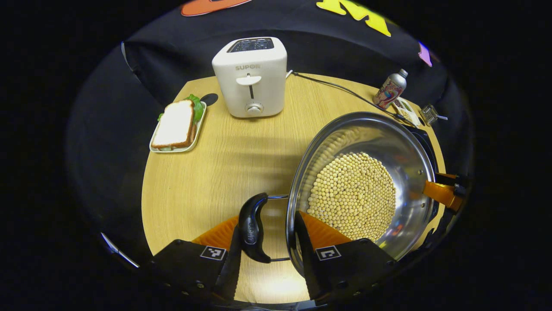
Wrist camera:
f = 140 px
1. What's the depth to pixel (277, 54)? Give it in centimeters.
Its depth is about 14.5 centimeters.
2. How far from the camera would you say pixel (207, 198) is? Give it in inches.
Pixel (207, 198) sits about 8.1 inches away.
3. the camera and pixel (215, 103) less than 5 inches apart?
no
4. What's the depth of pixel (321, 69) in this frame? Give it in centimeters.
35.1 centimeters from the camera.
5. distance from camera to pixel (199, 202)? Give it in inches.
I'd say 7.9 inches.
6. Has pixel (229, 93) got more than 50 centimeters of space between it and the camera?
no
